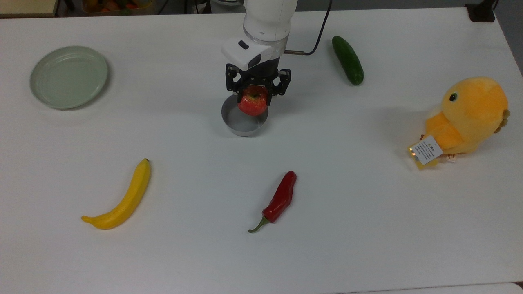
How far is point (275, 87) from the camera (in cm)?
82.4
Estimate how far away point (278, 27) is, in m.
0.632
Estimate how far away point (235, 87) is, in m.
0.809
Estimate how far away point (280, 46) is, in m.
0.675
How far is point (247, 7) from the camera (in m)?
0.622
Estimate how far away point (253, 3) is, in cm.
59.9
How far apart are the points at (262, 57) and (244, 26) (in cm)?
6.4
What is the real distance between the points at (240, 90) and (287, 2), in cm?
26.0
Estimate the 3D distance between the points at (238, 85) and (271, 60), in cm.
12.3
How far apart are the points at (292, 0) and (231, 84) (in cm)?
25.1
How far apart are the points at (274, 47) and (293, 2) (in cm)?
9.2
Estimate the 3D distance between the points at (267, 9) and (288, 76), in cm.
20.1
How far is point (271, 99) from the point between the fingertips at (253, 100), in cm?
4.6
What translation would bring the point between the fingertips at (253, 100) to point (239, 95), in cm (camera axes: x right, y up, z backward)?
-3.1, 0.8, 3.4
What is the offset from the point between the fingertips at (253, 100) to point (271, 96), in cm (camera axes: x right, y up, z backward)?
4.2, 0.6, 3.0
